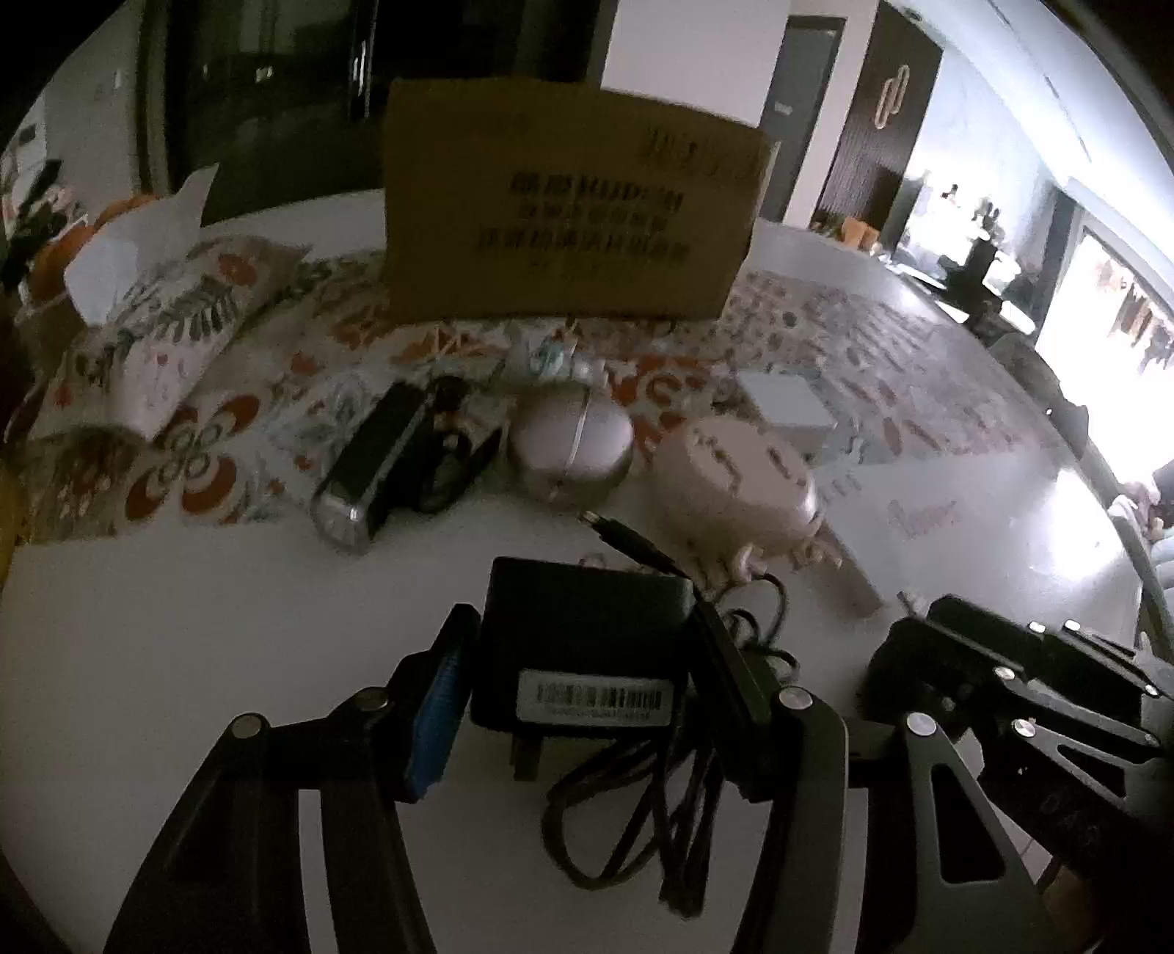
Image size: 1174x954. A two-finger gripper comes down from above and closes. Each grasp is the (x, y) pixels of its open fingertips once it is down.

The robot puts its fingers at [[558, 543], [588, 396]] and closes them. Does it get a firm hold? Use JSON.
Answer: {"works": true}

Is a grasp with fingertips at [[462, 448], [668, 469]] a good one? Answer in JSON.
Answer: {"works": false, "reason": "blocked"}

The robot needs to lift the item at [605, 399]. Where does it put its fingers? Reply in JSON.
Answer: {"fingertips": [[481, 458], [637, 440]]}

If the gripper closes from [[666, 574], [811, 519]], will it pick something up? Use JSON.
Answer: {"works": true}

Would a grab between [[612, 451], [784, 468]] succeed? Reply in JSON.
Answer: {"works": false, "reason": "blocked"}

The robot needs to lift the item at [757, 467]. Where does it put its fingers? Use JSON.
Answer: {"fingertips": [[663, 595], [824, 536]]}

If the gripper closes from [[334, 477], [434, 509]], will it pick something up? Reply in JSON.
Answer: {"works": true}

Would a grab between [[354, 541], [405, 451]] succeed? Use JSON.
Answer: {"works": false, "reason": "too_narrow"}

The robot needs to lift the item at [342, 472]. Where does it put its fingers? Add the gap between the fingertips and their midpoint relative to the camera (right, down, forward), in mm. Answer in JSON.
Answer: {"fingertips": [[321, 557], [453, 419]], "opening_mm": 86, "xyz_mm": [-76, -7, 169]}

